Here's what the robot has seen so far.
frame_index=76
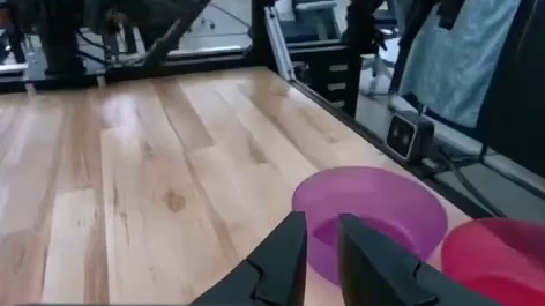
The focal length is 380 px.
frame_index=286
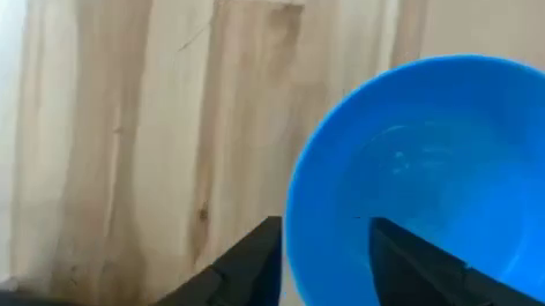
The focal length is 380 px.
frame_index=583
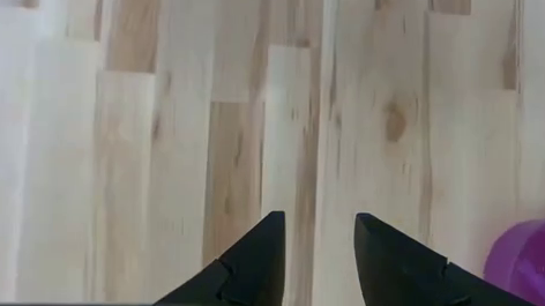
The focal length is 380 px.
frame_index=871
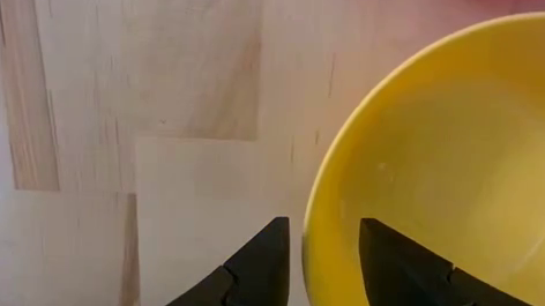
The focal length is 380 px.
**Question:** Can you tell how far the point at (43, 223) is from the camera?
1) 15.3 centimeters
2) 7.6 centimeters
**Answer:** 1

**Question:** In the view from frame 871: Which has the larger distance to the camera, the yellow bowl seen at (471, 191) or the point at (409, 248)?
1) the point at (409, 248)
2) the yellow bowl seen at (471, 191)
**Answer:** 2

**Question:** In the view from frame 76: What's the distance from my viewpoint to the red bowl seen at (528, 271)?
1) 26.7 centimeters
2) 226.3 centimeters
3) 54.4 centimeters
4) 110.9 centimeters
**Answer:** 1

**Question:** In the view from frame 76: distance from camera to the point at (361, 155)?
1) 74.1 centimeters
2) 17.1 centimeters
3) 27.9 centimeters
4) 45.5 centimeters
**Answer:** 4

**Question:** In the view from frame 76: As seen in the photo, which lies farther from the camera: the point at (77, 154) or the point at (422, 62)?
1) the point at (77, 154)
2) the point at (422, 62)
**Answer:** 2

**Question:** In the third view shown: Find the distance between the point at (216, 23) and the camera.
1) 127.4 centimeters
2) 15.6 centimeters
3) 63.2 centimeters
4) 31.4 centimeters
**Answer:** 4

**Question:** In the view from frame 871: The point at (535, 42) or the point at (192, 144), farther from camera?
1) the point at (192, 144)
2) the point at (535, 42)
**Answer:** 1

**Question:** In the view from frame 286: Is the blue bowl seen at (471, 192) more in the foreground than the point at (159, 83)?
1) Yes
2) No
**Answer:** 1

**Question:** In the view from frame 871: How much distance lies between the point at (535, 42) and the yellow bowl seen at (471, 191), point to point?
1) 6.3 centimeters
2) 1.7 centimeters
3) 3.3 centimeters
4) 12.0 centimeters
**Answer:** 1

